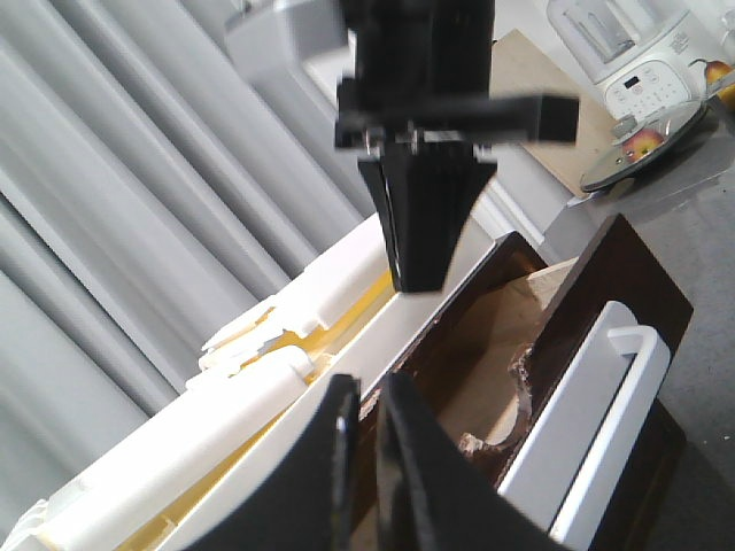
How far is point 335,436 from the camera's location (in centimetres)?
8.5

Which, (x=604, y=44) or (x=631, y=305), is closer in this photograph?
(x=631, y=305)

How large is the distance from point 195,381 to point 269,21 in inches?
12.01

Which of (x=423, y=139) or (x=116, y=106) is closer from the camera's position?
(x=423, y=139)

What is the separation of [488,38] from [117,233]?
698mm

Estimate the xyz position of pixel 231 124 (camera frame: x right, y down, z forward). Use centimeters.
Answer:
(-23.1, -21.6, 95.8)

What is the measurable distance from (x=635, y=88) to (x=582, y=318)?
1.031m

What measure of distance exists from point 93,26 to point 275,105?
0.302m

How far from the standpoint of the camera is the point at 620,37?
1199mm

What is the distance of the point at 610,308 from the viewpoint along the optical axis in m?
0.301

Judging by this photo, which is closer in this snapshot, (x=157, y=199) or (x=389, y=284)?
(x=389, y=284)

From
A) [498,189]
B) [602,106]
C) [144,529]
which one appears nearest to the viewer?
[144,529]

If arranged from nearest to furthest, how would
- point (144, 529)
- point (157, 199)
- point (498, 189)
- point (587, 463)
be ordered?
point (587, 463), point (144, 529), point (157, 199), point (498, 189)

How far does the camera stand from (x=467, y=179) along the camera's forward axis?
0.842 feet

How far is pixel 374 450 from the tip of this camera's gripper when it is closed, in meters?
0.013

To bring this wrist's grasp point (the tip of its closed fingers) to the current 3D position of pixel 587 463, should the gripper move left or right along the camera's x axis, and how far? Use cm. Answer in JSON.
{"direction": "right", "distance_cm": 8.7}

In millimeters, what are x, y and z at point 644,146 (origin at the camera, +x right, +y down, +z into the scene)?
(486, -187, 1003)

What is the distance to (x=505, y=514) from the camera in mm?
68

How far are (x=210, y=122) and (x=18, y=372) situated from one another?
0.470 meters

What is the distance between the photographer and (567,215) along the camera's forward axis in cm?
111.1

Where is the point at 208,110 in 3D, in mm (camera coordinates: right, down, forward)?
(-266, -236, 947)

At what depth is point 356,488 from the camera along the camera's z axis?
0.321 metres

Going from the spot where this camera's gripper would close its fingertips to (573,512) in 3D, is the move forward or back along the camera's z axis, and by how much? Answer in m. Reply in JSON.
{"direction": "forward", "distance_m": 0.096}

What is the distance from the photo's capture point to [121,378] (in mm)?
736

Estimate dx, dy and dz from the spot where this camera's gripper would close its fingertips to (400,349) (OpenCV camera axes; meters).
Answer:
(0.020, 0.026, 0.230)

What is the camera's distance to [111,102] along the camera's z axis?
83.4cm

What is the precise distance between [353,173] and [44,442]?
2.052 ft
